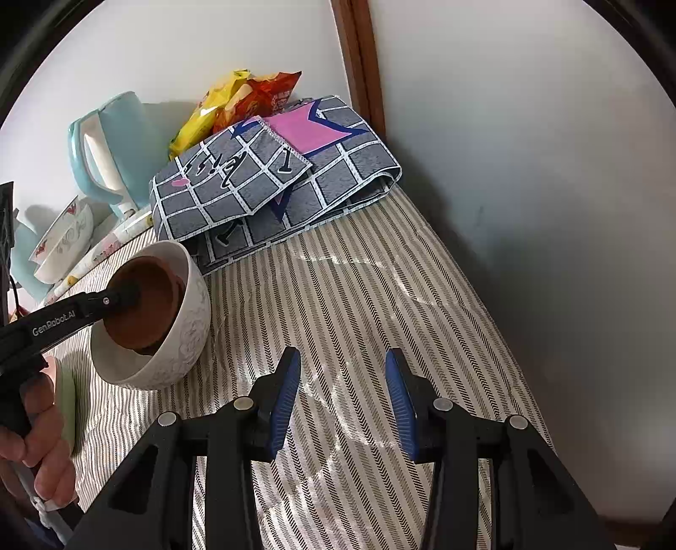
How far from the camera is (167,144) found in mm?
303

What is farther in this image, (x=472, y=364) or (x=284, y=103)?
(x=284, y=103)

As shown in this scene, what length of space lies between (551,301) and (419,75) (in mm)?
342

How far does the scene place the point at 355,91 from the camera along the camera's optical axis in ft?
1.324

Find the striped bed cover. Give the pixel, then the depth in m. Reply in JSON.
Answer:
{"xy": [359, 296], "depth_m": 0.193}

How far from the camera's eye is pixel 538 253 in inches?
8.76

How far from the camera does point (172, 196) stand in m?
0.226

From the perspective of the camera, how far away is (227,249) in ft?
0.746

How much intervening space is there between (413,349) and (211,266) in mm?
193

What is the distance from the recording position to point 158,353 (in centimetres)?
12.1

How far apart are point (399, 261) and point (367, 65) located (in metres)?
0.412

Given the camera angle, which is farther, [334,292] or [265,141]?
[265,141]

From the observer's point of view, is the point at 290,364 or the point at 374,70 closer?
the point at 290,364

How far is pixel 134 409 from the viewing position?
0.529ft

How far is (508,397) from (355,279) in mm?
144

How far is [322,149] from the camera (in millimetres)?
238

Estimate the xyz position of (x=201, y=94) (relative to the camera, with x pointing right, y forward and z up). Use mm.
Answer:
(-259, 324, 356)

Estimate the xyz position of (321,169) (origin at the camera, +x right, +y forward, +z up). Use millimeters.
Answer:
(-21, 235, 116)
